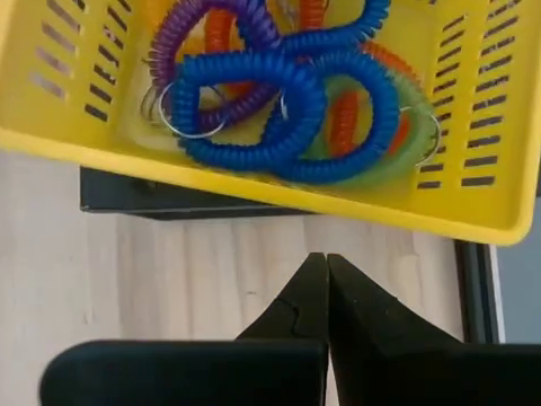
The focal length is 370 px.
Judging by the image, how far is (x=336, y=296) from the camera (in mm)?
80

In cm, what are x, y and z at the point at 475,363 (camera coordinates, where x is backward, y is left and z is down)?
(-3.3, -1.9, 1.5)

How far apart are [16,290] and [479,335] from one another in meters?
0.354

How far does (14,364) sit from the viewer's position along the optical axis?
0.864 feet

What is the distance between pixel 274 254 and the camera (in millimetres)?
286

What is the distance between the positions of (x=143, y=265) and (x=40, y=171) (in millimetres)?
100

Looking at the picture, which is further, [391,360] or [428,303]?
[428,303]

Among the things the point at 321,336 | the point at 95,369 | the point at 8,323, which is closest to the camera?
the point at 95,369

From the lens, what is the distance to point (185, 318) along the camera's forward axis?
10.88 inches

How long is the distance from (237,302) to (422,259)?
0.515ft

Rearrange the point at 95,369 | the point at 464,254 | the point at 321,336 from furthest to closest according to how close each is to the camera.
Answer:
the point at 464,254
the point at 321,336
the point at 95,369

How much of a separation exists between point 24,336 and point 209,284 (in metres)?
0.131

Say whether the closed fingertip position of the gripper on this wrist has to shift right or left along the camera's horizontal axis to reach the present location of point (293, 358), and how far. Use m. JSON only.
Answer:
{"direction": "left", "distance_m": 0.016}

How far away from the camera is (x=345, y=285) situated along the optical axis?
0.263 feet

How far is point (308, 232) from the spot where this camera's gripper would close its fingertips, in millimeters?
183

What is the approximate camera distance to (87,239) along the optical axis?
274mm

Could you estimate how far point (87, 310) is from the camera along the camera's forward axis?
270 mm

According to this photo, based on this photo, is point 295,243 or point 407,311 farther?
point 295,243

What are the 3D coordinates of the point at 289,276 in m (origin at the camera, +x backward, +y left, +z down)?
(-0.287, -0.015, 0.058)

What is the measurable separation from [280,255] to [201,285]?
64mm

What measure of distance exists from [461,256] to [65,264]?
0.312m

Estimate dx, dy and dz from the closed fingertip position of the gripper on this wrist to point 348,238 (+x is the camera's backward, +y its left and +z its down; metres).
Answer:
(-0.185, -0.046, 0.010)

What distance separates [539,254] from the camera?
1235mm

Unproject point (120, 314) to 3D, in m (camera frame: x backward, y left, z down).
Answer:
(-0.272, 0.109, 0.081)

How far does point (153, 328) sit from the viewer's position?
274mm

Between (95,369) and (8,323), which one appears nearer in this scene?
(95,369)

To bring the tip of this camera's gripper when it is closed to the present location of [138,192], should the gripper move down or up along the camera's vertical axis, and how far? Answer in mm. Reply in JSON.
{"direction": "up", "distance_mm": 23}
